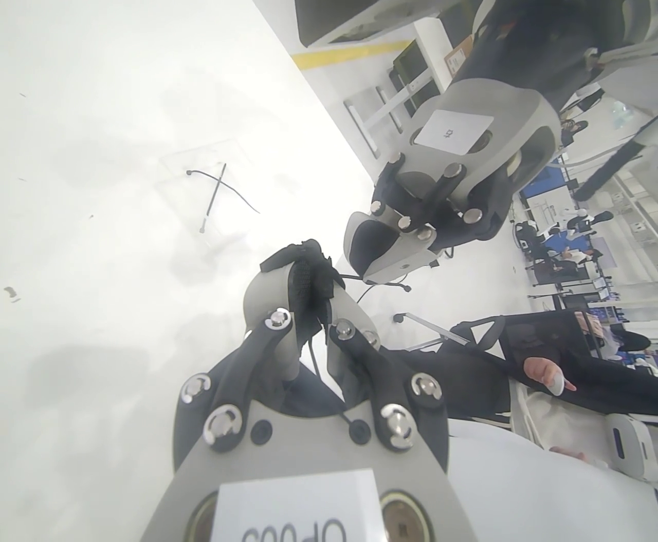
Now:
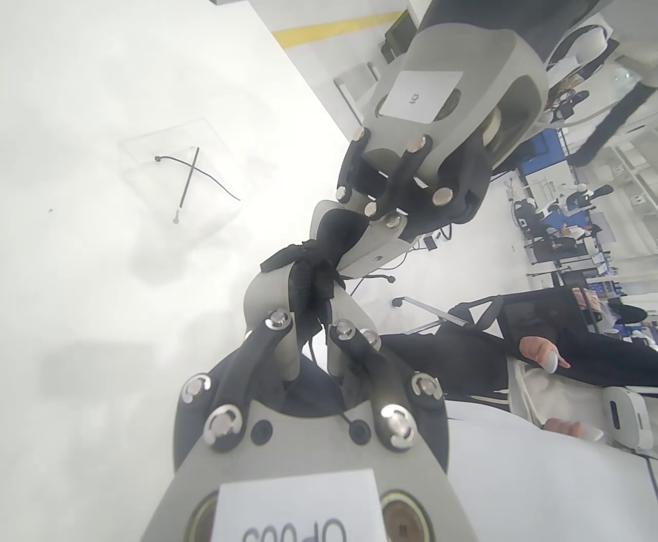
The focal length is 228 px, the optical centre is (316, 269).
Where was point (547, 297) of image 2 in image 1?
[549, 320]
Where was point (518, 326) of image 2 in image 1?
[519, 348]
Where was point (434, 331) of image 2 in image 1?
[435, 349]
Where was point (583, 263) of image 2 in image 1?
[585, 287]
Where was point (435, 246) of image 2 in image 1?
[437, 264]
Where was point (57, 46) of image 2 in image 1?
[109, 70]
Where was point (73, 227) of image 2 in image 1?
[111, 231]
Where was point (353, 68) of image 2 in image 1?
[363, 91]
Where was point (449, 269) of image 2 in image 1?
[451, 287]
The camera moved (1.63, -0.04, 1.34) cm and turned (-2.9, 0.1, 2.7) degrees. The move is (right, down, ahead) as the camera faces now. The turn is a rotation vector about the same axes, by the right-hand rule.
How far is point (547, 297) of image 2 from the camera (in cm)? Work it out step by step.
Same point in image 1: (549, 320)
Lens distortion: small
Without the rotation = (549, 320) rotated by (2.9, -0.1, -2.7) degrees = (548, 297)
Parallax in x = 548 - 547 = 1 px, too small to triangulate
Estimated depth ≈ 97.7 cm
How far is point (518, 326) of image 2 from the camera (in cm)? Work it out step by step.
Same point in image 1: (519, 348)
Lens distortion: small
Without the rotation = (519, 348) rotated by (2.9, -0.1, -2.7) degrees = (518, 326)
Parallax in x = 518 - 518 = 0 px, too small to triangulate
Estimated depth ≈ 99.6 cm
